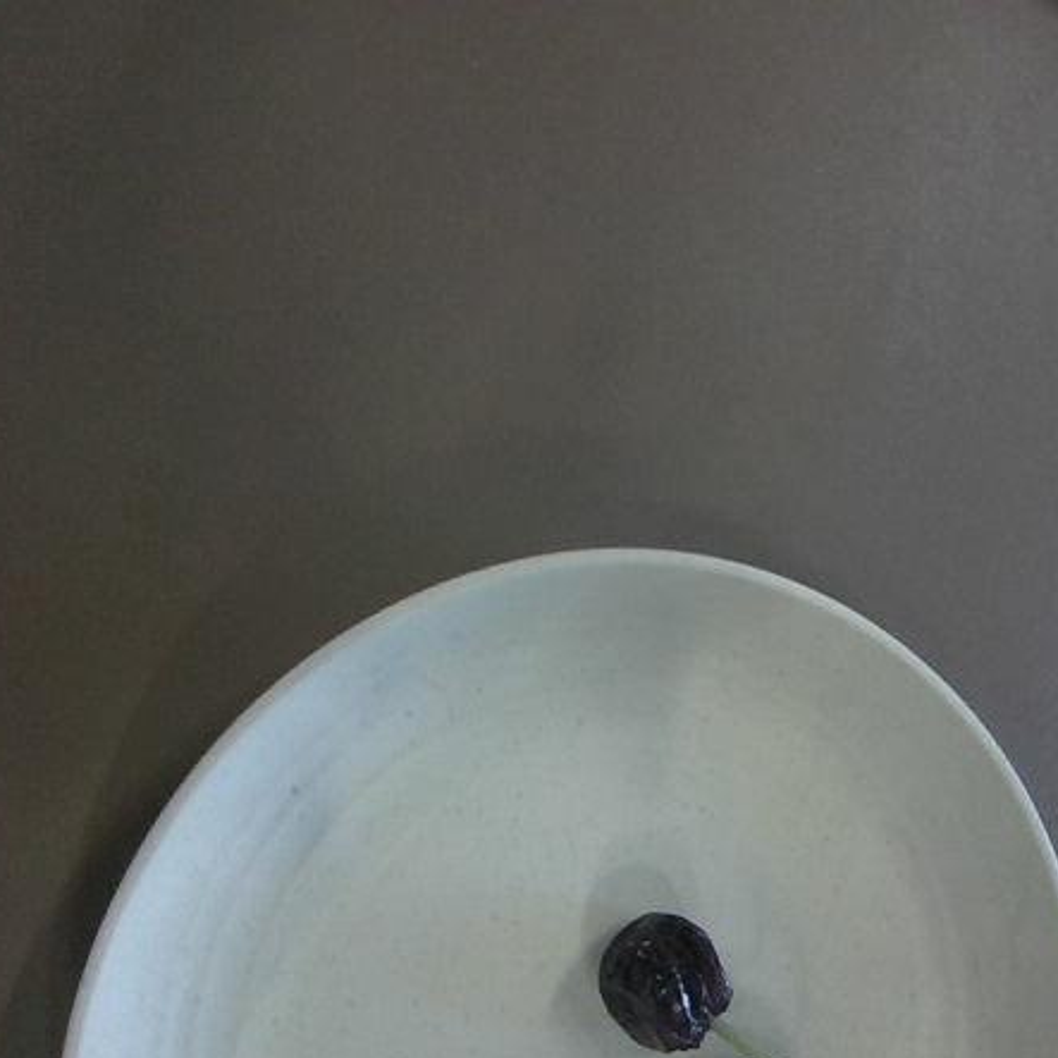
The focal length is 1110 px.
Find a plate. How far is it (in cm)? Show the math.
Pixel: (564, 746)
Opposite edges: (144, 847), (1049, 847)
Span in the image = 1049 - 144 = 905 px
Physical span ≈ 17.7 cm
Depth = focal length · physical span / span in the image = 1110 · 17.7 / 905 = 21.7 cm
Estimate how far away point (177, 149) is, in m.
0.226
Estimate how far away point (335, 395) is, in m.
0.231
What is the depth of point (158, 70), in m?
0.226
